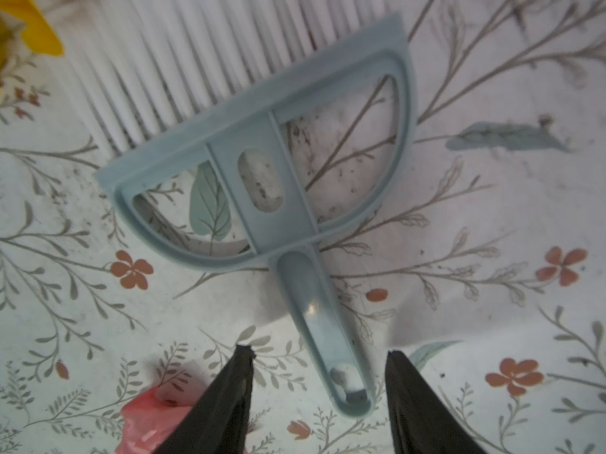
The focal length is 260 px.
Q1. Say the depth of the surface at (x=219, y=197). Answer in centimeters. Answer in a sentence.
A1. The surface at (x=219, y=197) sits 9.6 centimeters from the camera.

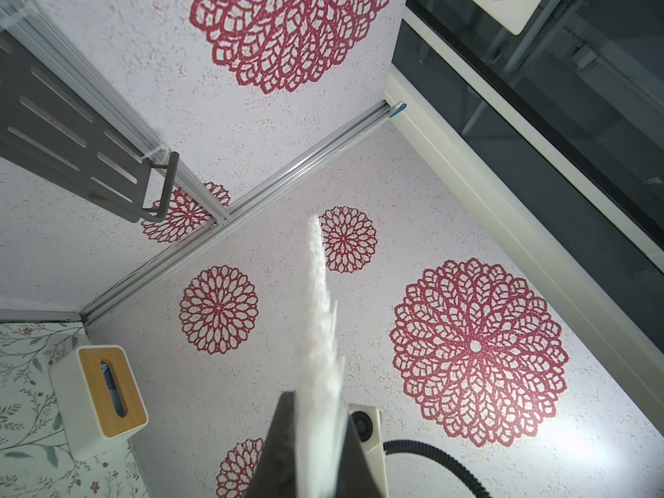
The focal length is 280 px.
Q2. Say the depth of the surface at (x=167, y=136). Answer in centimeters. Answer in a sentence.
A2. The surface at (x=167, y=136) sits 43.5 centimeters from the camera.

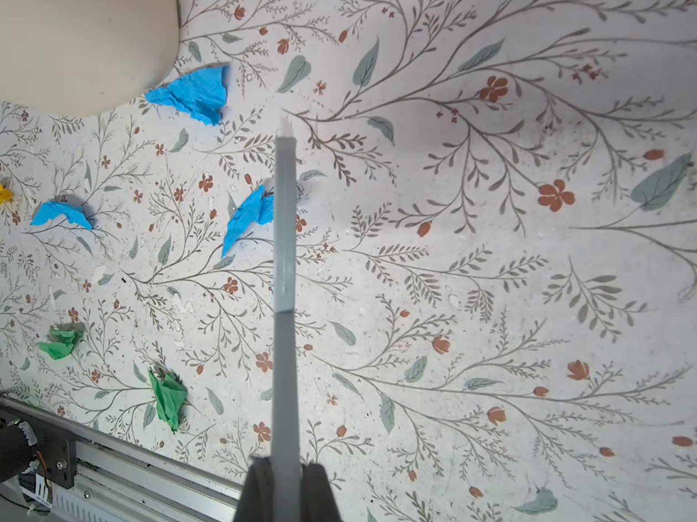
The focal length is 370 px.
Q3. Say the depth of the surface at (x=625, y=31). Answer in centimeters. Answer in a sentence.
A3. The surface at (x=625, y=31) sits 24.5 centimeters from the camera.

